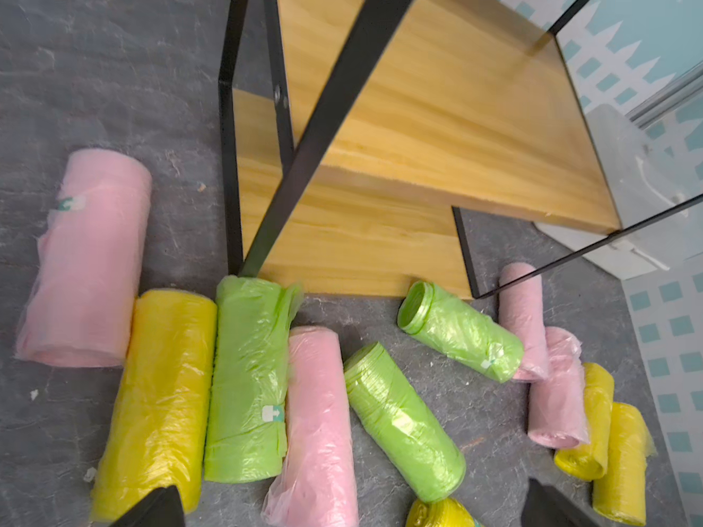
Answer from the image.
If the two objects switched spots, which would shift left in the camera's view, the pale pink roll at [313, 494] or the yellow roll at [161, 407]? The pale pink roll.
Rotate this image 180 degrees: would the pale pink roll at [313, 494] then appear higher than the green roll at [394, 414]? Yes.
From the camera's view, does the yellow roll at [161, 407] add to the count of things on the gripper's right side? No.
